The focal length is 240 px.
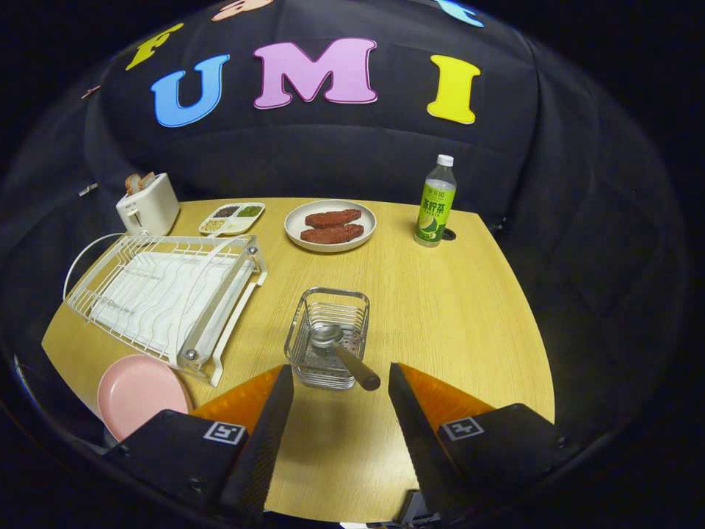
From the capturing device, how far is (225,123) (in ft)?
1.775

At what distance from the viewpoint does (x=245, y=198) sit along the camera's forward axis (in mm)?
671

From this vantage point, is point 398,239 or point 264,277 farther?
point 398,239

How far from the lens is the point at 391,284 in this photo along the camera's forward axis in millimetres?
392

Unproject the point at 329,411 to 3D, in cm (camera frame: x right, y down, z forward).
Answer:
(-2.4, 19.0, 22.3)

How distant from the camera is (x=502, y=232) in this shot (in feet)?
2.752

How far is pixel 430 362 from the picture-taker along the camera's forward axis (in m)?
0.278

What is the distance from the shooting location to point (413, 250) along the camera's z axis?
0.465 metres

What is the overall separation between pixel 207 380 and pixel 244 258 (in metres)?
0.213

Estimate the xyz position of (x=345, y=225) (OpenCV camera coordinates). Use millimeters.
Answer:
(-14, -94, 497)

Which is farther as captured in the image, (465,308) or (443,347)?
(465,308)

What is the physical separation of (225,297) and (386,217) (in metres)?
0.410

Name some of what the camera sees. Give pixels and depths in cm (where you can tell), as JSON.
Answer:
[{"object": "green bottle", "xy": [435, 203], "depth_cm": 41.3}, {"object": "white plate", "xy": [330, 225], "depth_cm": 50.6}, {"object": "metal wire basket", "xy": [320, 372]}, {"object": "white dish rack", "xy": [167, 294], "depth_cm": 33.8}, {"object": "pink plate", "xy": [136, 391]}, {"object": "white toaster", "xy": [149, 204], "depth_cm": 42.1}]

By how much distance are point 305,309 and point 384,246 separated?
0.259m

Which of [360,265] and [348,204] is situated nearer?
[360,265]

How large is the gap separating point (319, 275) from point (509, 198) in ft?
2.646

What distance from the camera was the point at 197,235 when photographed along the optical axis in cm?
51.0

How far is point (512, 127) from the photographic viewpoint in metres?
0.536
